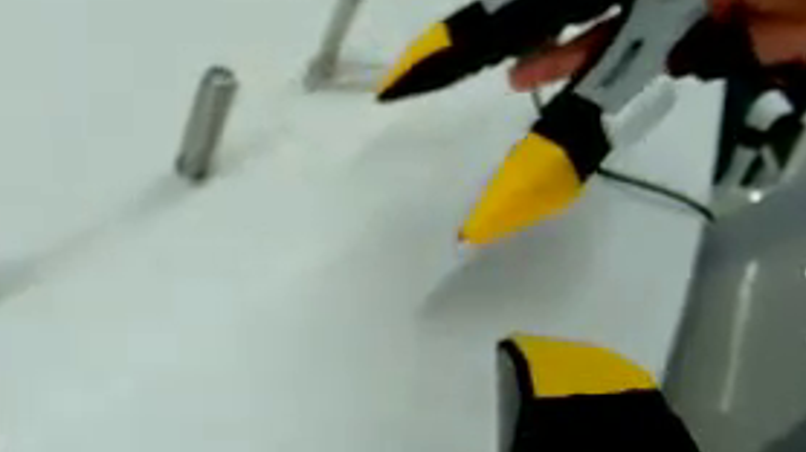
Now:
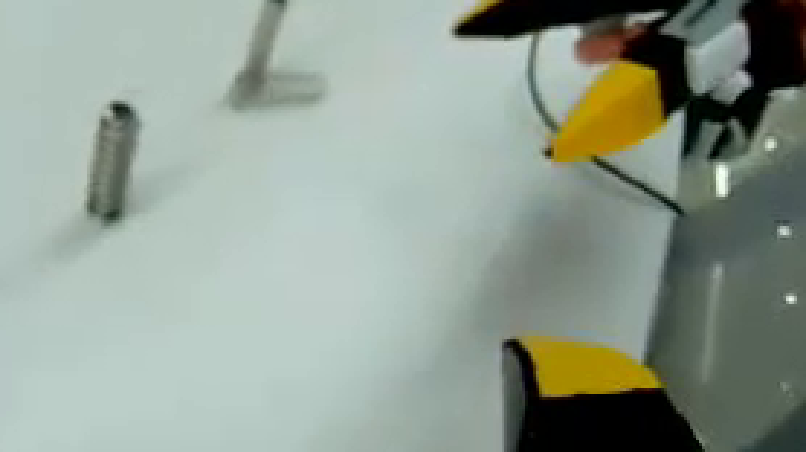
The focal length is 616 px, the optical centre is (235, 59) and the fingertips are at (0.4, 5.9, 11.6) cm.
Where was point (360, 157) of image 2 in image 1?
[422, 140]
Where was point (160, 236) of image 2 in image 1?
[240, 202]
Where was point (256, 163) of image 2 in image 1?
[328, 141]
